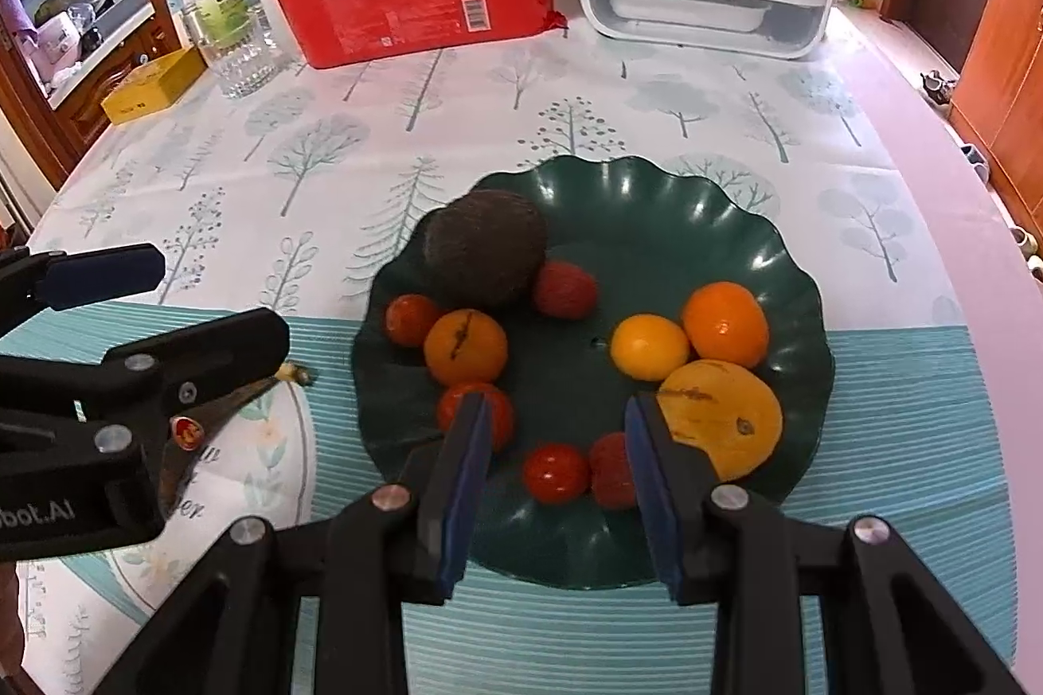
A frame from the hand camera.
Which would survive longer if the image were gradually cropped from the right: the large yellow fruit at pixel x=724, y=415 or the red lychee? Format: JSON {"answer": "the red lychee"}
If this photo were printed on clear film and viewed from the front, would the large yellow fruit at pixel x=724, y=415 be on the right or left of the red lychee? Format: JSON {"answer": "right"}
In a right-to-left scan of the image, is the green scalloped plate at pixel x=755, y=240 met before or after the midpoint? Format: JSON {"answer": "before"}
Stitching this image onto the left end of a panorama, would the green scalloped plate at pixel x=755, y=240 sit nearer the stitch line than the far edge? Format: JSON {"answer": "yes"}
